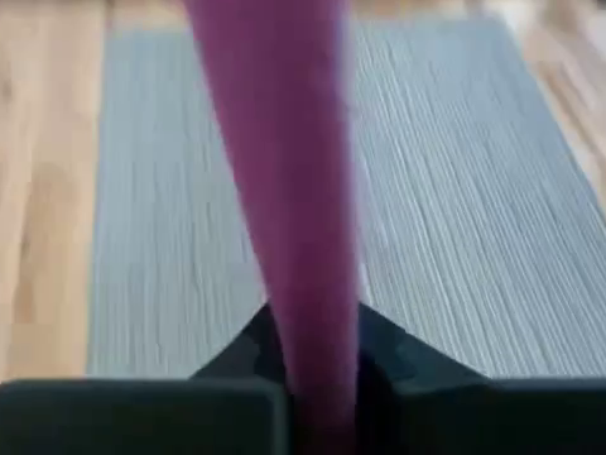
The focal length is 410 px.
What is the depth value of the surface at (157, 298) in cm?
24.1 cm
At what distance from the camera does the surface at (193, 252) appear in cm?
25.7 cm
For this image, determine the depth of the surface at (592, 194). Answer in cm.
31.8 cm
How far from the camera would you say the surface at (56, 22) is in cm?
32.5 cm
